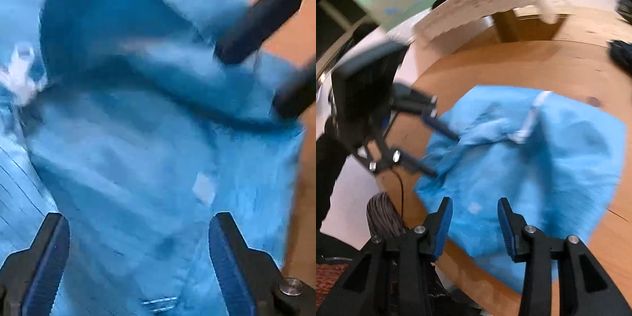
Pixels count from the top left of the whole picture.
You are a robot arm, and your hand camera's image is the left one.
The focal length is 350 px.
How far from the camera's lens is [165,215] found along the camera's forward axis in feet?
0.57

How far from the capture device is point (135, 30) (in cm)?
18.3

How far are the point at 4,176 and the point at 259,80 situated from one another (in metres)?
0.15

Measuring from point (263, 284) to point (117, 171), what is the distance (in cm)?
10.2

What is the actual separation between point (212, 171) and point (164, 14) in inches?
3.63

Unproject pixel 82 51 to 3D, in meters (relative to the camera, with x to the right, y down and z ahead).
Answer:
(-0.040, -0.056, 0.175)

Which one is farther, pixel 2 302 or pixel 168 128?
pixel 168 128

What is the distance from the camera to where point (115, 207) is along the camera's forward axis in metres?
0.16

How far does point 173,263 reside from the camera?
0.17 m

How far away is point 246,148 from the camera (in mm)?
197

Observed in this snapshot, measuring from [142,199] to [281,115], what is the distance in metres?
0.08

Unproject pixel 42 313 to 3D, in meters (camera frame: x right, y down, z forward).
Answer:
(-0.031, 0.044, 0.086)

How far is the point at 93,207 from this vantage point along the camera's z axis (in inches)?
6.34

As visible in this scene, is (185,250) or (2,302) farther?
(185,250)

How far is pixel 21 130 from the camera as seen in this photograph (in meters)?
0.15

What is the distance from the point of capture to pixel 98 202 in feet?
0.53

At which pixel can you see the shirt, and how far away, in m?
[10, 176], 0.135 m
